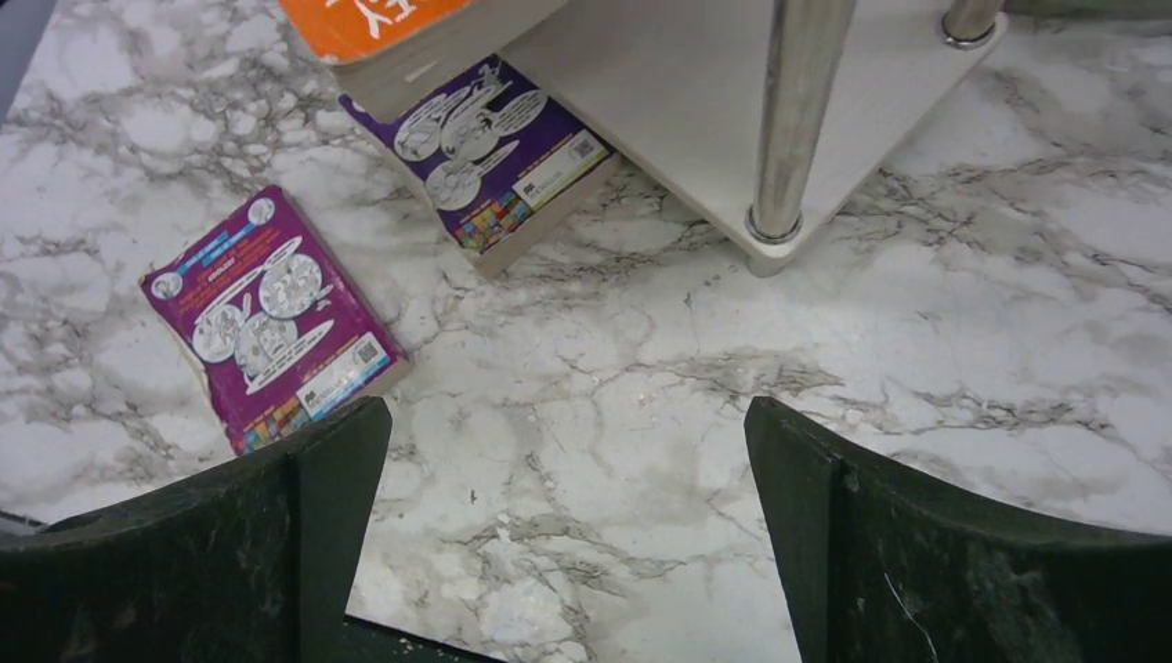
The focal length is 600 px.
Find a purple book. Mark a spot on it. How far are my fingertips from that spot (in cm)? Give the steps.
Where the fingertips would meet: at (562, 409), depth ≈ 14.9 cm
Purple book: at (261, 307), depth ≈ 44.2 cm
Ahead = object depth - fingertip depth = 44.2 - 14.9 = 29.3 cm
Right of the fingertips ≈ -23.7 cm
Down from the fingertips ≈ -3.9 cm
Total distance = √(ahead² + right² + down²) = √(29.3² + (-23.7)² + (-3.9)²) = 37.9 cm
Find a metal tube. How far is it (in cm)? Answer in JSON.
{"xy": [811, 58], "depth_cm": 19.9}
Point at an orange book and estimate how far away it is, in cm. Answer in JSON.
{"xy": [347, 28], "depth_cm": 20.5}
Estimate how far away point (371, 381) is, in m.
0.410
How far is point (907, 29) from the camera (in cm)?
34.9
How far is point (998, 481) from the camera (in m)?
0.338
